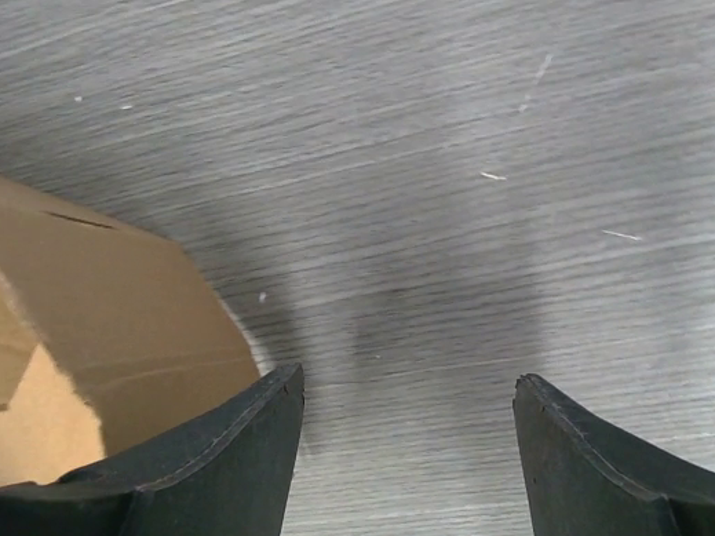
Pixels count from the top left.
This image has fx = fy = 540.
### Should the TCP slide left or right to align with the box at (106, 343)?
Left

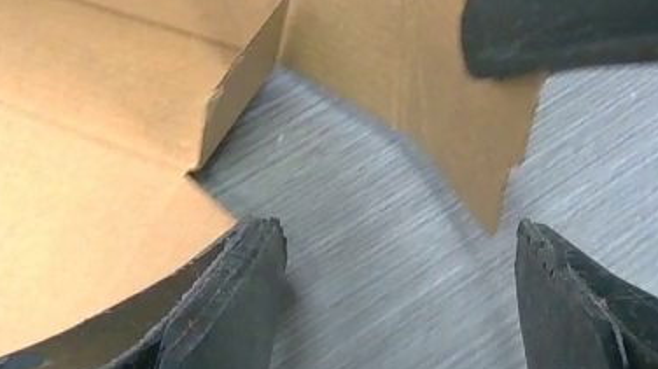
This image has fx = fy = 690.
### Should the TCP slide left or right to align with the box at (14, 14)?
Left

